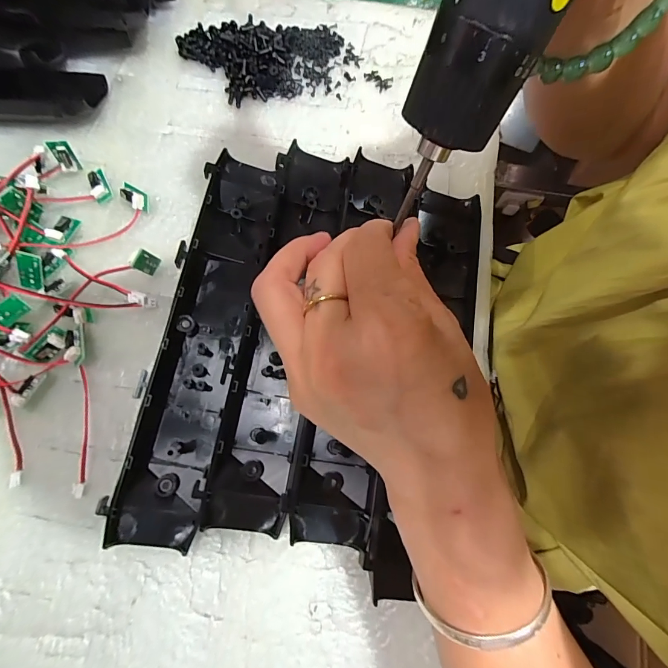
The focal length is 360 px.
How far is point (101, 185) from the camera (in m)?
0.28
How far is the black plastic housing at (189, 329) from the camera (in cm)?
24.7
